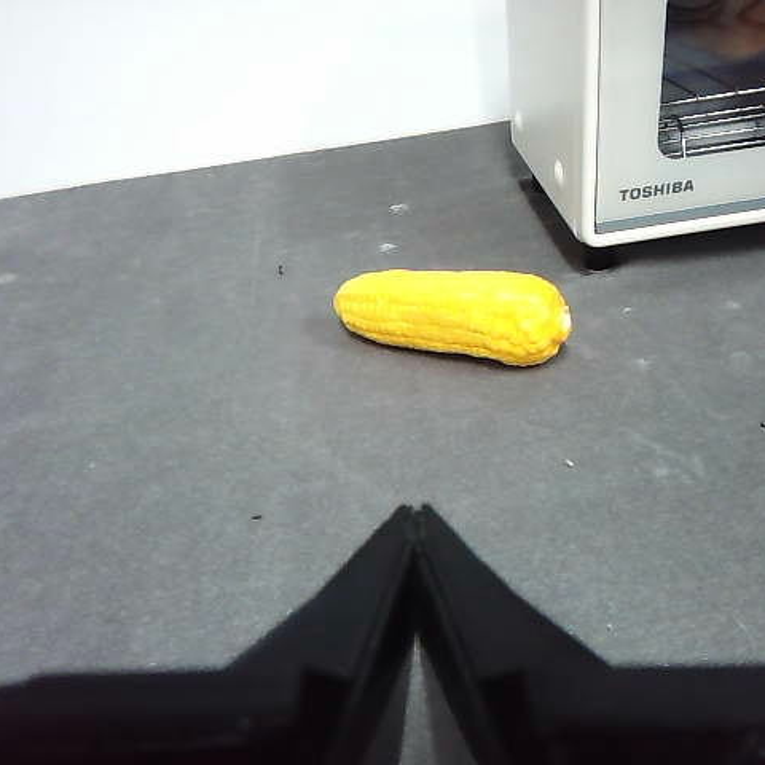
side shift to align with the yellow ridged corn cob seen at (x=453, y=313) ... right: 19 mm
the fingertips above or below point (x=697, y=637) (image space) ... above
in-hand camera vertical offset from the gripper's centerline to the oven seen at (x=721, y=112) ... up: 71 mm
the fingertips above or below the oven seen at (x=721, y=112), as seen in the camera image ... below
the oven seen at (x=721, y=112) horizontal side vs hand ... right
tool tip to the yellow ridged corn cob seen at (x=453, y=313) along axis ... 240 mm
